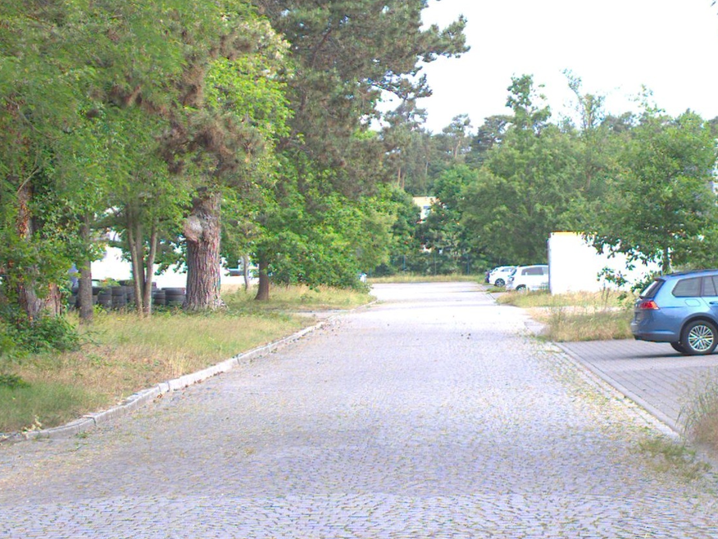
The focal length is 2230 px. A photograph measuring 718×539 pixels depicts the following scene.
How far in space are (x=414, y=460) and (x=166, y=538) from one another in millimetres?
5158

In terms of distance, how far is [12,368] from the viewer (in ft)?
94.8

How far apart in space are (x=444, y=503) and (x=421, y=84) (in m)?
51.0

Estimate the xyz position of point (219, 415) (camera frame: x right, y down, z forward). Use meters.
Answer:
(-1.51, 1.57, 24.15)

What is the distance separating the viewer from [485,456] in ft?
58.9

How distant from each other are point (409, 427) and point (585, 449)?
2831 millimetres

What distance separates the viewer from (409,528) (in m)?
13.0

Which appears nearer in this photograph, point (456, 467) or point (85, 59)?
point (456, 467)

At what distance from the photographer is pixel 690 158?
4947 cm

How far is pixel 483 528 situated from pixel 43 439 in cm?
956

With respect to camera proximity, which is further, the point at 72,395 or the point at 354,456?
the point at 72,395

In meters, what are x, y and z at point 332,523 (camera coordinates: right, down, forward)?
(-0.16, 1.51, 13.28)

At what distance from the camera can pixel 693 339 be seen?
127 feet

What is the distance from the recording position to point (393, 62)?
58.3m

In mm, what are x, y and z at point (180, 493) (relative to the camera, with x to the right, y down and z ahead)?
(-1225, 1529, 15298)

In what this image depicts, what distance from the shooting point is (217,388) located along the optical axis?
2958cm

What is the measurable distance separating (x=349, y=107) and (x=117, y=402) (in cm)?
2833

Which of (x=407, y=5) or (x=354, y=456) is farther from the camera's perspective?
(x=407, y=5)

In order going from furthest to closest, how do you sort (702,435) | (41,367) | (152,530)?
(41,367) → (702,435) → (152,530)

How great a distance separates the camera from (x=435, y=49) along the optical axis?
192ft

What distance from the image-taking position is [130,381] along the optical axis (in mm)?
28488

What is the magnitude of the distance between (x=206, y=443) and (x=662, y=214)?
30.7 m

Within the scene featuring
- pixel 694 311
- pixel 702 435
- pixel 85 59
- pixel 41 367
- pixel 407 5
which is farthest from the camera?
pixel 407 5
